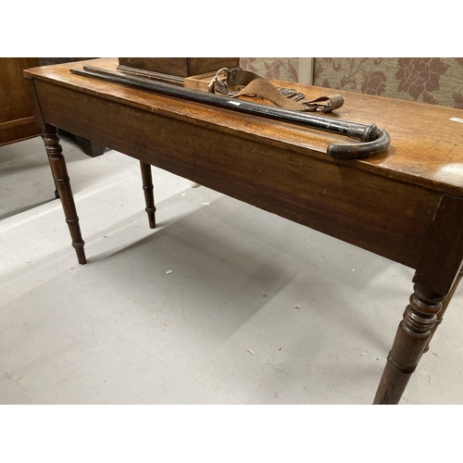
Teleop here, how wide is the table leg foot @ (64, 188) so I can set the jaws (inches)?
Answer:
1.9 inches
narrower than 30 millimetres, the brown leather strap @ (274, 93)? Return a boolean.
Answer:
false
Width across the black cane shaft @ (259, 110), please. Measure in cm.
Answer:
2.2 centimetres
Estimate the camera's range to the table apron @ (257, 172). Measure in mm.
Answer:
1606 millimetres
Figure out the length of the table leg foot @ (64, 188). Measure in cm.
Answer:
51.5 centimetres
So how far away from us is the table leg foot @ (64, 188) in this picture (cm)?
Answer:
235.7 centimetres
